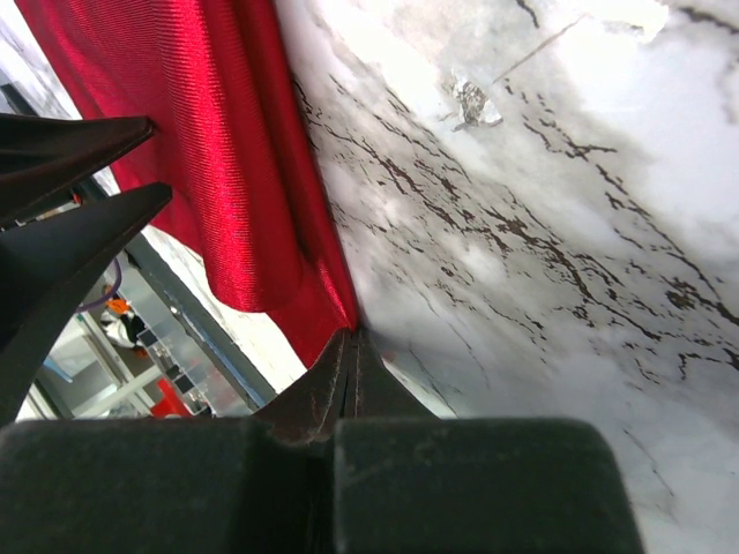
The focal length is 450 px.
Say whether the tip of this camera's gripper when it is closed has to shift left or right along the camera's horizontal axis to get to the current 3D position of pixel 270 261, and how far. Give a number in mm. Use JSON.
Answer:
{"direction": "left", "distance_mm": 22}

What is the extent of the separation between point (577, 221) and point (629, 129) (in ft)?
0.052

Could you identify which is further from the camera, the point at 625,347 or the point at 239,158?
the point at 239,158

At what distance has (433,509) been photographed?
3.0 centimetres

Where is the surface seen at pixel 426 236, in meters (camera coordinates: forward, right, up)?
(0.097, 0.012, 0.009)

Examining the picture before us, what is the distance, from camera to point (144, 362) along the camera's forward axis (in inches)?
79.94

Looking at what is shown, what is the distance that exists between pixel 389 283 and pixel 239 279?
4.3 cm

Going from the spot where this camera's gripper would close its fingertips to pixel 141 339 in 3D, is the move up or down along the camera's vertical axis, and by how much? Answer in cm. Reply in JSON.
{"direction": "down", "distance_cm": 9.3}

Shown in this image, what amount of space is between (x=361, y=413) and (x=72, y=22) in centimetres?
19.9

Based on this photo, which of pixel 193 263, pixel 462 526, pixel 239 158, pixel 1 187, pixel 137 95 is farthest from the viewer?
pixel 193 263

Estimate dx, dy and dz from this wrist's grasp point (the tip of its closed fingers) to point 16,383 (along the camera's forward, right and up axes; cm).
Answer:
(1.0, -12.1, -1.8)

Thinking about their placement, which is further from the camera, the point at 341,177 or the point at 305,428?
the point at 341,177

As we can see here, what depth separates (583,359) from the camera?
0.084m

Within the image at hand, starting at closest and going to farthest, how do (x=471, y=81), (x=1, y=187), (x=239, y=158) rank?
1. (x=471, y=81)
2. (x=239, y=158)
3. (x=1, y=187)

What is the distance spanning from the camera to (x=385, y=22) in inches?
2.90

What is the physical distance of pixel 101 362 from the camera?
196.2 centimetres

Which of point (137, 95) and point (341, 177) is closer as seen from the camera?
point (341, 177)

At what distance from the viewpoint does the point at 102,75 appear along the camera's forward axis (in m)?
0.191

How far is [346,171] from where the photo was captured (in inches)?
4.15

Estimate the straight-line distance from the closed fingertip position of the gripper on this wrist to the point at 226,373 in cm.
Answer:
30.8

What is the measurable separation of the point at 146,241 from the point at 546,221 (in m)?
0.373

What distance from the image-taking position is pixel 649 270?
6.4 cm

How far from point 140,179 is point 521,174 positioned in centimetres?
22.7

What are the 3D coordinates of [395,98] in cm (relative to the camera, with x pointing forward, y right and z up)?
(8.2, 0.4, 3.3)

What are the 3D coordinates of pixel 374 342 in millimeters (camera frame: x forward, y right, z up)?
(147, 1, -20)

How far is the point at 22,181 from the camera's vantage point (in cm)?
14.8

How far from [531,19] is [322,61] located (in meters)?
0.046
